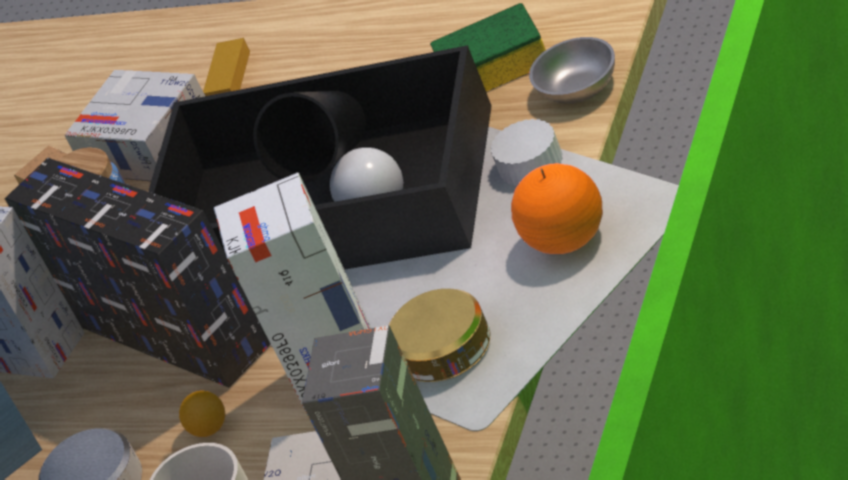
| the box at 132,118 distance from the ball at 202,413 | 1.4 feet |
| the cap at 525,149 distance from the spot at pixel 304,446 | 1.2 feet |
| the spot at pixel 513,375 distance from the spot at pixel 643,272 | 4.6 feet |
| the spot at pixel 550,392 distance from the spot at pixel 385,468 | 4.8 feet |
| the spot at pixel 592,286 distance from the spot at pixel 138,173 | 1.8 feet |
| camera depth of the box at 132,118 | 8.0 feet |
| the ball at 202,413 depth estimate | 7.0 feet |
